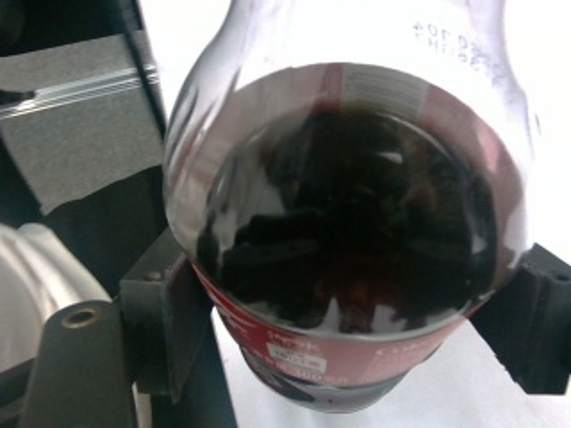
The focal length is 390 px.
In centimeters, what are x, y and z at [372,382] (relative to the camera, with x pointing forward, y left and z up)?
(7.8, -1.8, -3.4)

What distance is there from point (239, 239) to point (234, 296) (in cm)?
1.0

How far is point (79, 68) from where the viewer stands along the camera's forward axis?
143.8 cm

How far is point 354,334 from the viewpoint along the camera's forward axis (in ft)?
0.204

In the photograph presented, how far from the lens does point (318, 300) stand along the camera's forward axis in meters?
0.061

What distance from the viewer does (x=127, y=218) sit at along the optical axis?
0.350m

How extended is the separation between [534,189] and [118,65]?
1525 mm

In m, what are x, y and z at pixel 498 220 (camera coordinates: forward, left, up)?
(0.059, -0.033, -0.001)

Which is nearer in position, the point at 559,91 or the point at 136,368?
the point at 136,368

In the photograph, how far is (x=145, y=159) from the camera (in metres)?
1.185

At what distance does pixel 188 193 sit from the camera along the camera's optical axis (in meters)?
0.064

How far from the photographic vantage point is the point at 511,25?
29.9cm

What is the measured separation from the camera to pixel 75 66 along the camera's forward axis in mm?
1445

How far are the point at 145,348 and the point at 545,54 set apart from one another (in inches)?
13.09

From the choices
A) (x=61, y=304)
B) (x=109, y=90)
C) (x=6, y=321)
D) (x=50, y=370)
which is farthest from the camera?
(x=109, y=90)

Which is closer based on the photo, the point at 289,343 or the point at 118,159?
the point at 289,343

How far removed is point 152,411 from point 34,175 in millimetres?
1221

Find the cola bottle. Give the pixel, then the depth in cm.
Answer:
(350, 222), 5.8 cm
